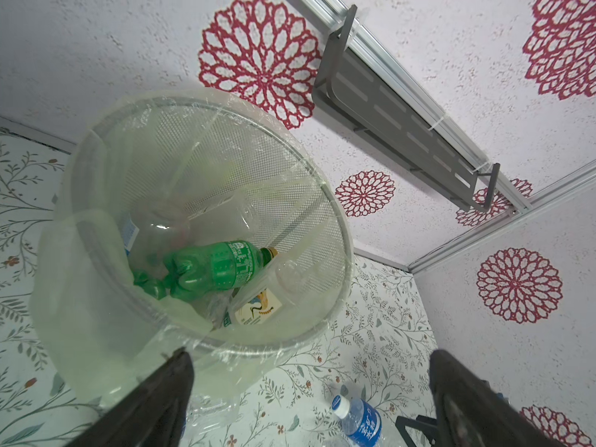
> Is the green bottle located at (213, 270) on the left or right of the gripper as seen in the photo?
left
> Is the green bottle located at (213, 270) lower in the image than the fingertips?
no
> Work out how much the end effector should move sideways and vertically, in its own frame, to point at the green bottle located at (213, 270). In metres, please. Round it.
0.13 metres left, 0.10 metres down
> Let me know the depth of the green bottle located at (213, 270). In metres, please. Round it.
0.31 metres
